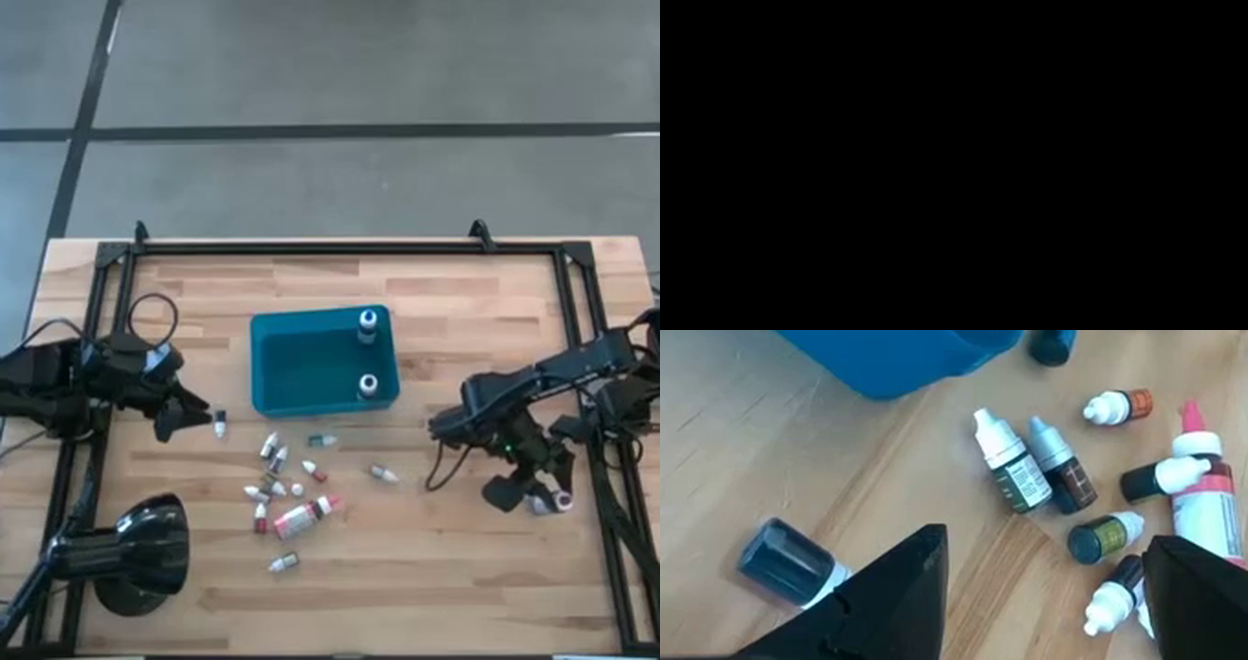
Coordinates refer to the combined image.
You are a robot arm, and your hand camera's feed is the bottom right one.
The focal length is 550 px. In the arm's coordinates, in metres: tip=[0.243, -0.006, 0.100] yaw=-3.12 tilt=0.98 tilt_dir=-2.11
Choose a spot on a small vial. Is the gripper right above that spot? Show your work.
Small vial: pixel (790, 561)
Going straight down, the gripper lands at: (830, 617)
Error right in the picture ≈ -0.022 m
Error up in the picture ≈ 0.012 m
Picture right, in the arm's axes = (cos(yaw), sin(yaw)) = (cos(-3.12), sin(-3.12)) = (-1.000, -0.022)
Picture up, in the arm's axes = (-sin(yaw), cos(yaw)) = (0.022, -1.000)
Move = error right × picture right + error up × picture up = -0.022 × (-1.000, -0.022) + 0.012 × (0.022, -1.000) = (0.022, -0.012) m
Target = tip + move = (0.243, -0.006) + (0.022, -0.012) = (0.265, -0.018) m
Length of the move = √(0.022² + (-0.012)²) = 0.025 m
Lined up (within 0.02 m)? 0.025 ≥ 0.02, so no
